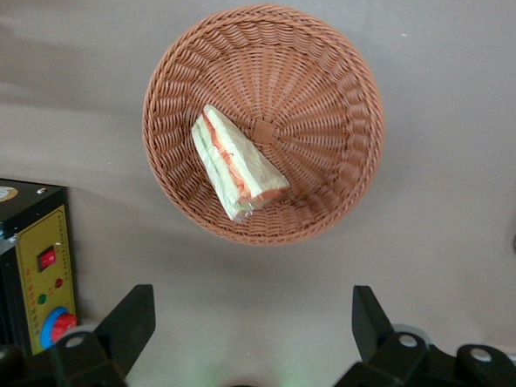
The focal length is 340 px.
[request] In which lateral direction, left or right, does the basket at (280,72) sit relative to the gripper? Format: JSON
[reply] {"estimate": "right"}
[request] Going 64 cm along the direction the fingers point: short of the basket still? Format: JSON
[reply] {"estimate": false}
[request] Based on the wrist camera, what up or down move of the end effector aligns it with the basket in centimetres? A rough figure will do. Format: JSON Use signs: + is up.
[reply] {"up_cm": 14}
